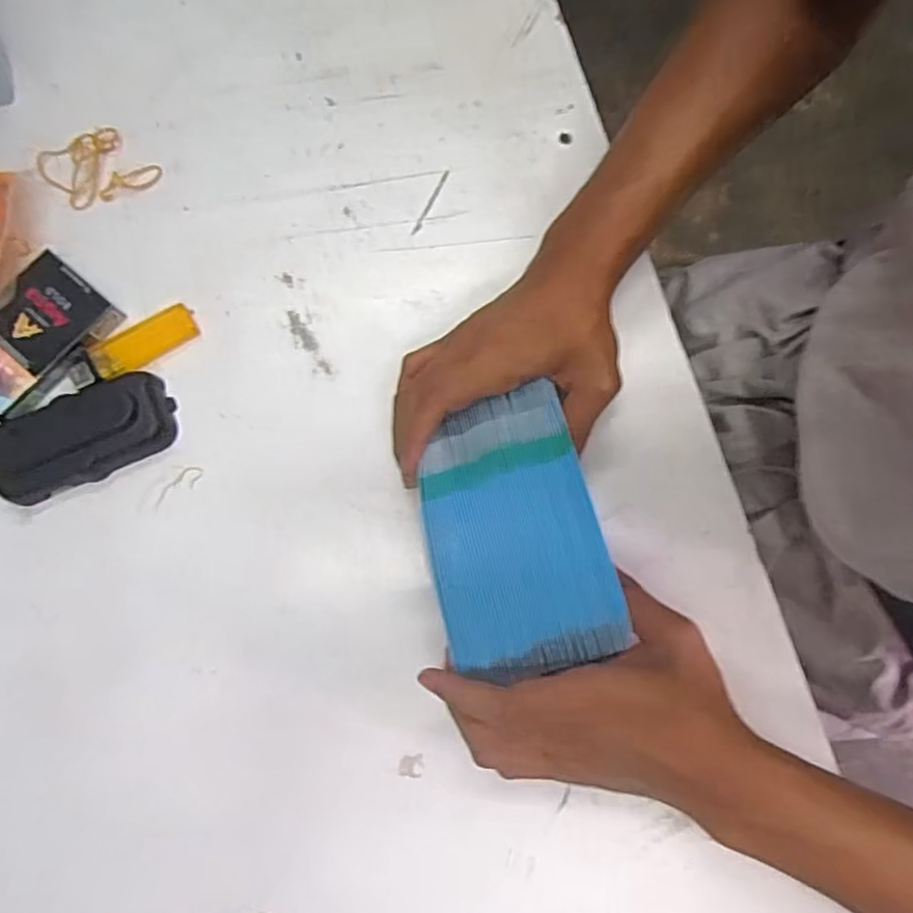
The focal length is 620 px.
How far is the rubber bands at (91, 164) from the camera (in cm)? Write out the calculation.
Edge pixels: (35, 161), (162, 175)
True size ~ 8.6 cm
Apparent size = sqrt((162 - 35)**2 + (175 - 161)**2) = 128 px
Distance = focal length * true size / apparent size = 620 * 8.6 / 128 = 41.7 cm
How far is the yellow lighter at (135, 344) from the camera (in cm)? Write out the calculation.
Edge pixels: (72, 379), (195, 317)
True size ~ 8.6 cm
Apparent size = sqrt((195 - 72)**2 + (379 - 317)**2) = 138 px
Distance = focal length * true size / apparent size = 620 * 8.6 / 138 = 38.6 cm
